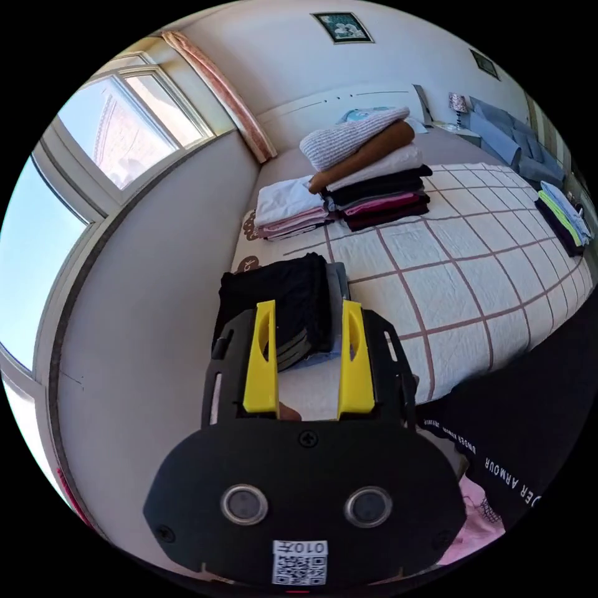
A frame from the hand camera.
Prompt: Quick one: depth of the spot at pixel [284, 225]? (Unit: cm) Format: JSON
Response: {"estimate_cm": 60.9}

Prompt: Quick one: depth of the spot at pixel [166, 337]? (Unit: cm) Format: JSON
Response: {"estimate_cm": 42.0}

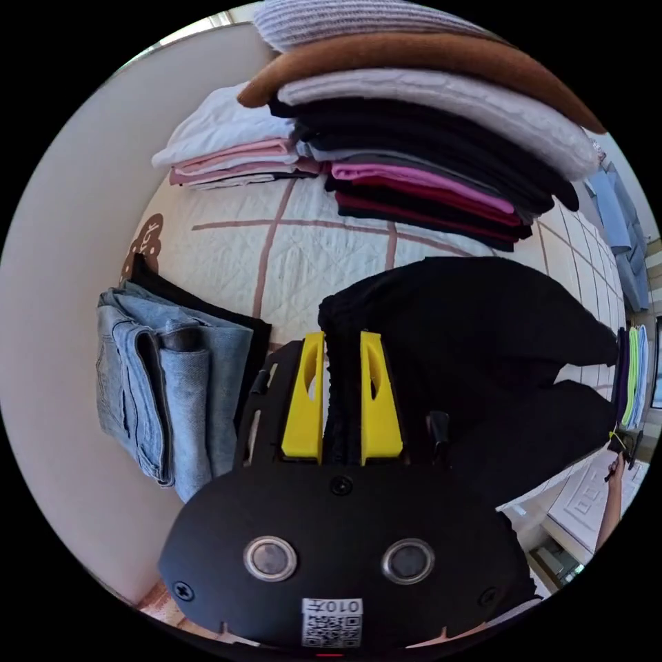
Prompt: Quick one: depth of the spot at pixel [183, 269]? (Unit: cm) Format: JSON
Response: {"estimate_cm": 25.7}

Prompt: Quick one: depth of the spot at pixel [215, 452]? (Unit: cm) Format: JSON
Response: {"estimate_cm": 16.0}

